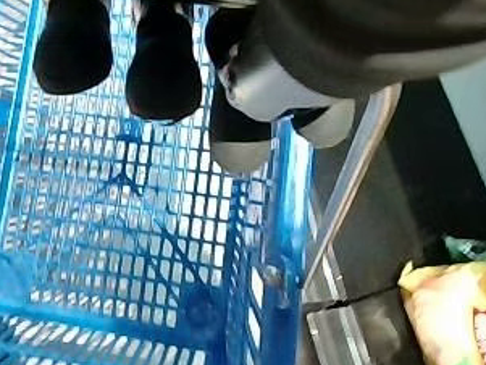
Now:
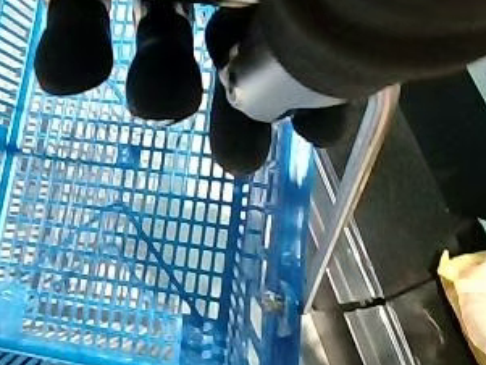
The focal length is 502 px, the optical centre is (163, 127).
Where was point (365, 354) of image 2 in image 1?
[323, 354]
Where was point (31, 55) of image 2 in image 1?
[31, 41]
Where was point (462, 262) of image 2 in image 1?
[423, 274]
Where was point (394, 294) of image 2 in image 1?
[356, 298]
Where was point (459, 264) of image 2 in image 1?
[419, 275]
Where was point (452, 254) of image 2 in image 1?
[415, 266]
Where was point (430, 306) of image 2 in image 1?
[389, 312]
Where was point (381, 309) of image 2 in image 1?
[343, 311]
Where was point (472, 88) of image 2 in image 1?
[449, 110]
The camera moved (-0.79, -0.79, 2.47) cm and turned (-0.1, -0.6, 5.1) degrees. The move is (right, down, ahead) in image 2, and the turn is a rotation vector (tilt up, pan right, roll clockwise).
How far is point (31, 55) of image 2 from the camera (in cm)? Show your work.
Match in image 1: (31, 41)
Lens distortion: small
With the camera's turn undone = (31, 41) rotated by (0.1, 0.6, -5.1) degrees = (29, 52)
Disparity in y = 52 - 55 = -3 px, too small to triangulate
Depth ≈ 45.5 cm
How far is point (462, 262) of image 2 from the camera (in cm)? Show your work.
Match in image 1: (423, 274)
Lens distortion: small
With the camera's turn undone = (423, 274) rotated by (0.1, 0.6, -5.1) degrees = (442, 250)
Disparity in x = 442 - 462 = -20 px
Pixels from centre = 442 - 163 = 279 px
Depth = (focal length * move right - pixels from centre * move ahead) / disparity = (502 * (-0.79) - 279 * 2.47) / (-20) = (-396.58 - 689.13) / (-20) = -1085.71 / (-20) = 54.3 cm
